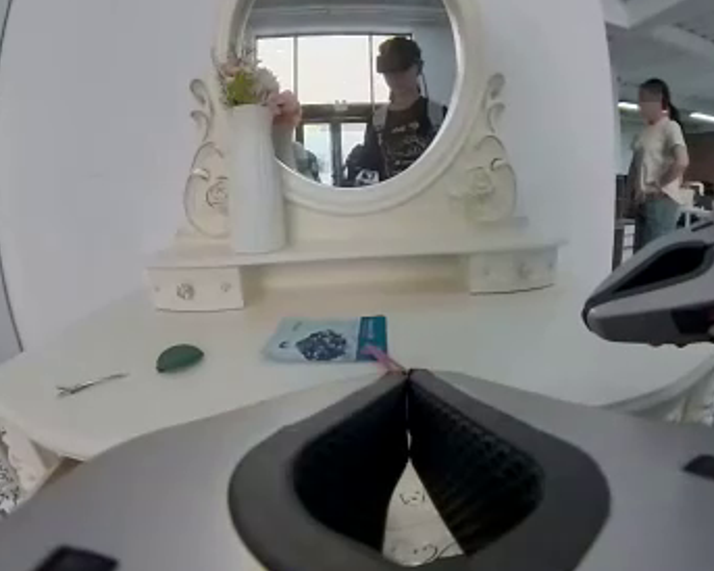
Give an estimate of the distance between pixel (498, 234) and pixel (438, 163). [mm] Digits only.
182
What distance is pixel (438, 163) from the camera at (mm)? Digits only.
553
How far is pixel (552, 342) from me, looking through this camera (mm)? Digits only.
344
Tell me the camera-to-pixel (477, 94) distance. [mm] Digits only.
504
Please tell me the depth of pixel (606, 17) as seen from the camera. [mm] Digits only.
1553
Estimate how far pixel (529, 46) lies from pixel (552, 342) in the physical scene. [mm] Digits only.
605
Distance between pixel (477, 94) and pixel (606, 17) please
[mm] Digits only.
2871
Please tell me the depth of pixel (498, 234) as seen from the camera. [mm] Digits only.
552
